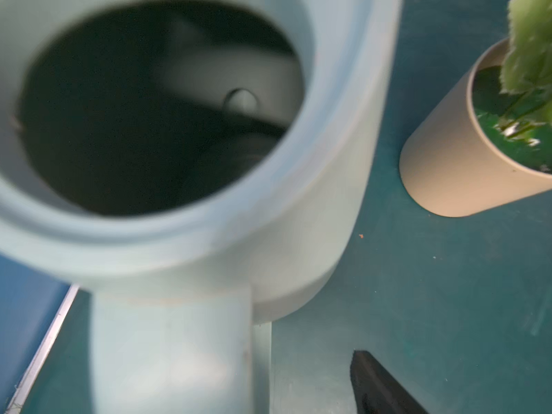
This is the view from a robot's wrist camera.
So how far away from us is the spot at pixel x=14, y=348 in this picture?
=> 7.0 in or so.
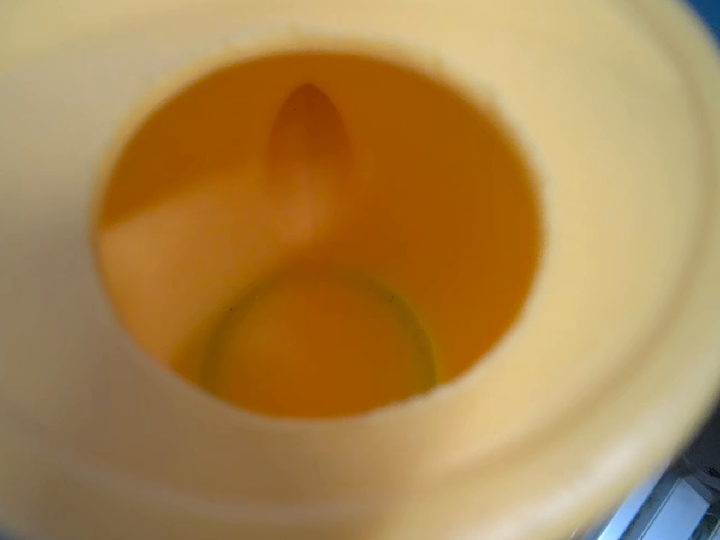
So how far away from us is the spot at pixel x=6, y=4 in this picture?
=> 2.0 in or so.
